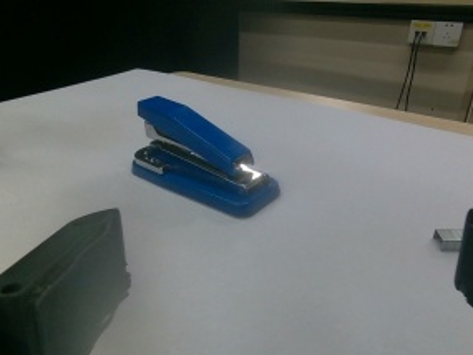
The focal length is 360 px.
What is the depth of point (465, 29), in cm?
122.2
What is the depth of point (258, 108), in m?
0.46
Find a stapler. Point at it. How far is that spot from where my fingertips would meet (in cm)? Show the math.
Where the fingertips would meet: at (285, 219), depth ≈ 11.2 cm
Stapler: at (195, 161), depth ≈ 28.4 cm
Ahead = object depth − fingertip depth = 28.4 − 11.2 = 17.2 cm
Right of the fingertips ≈ -5.7 cm
Down from the fingertips ≈ -3.6 cm
Distance = √(ahead² + right² + down²) = √(17.2² + (-5.7)² + (-3.6)²) = 18.5 cm
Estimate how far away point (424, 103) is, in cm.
138.7
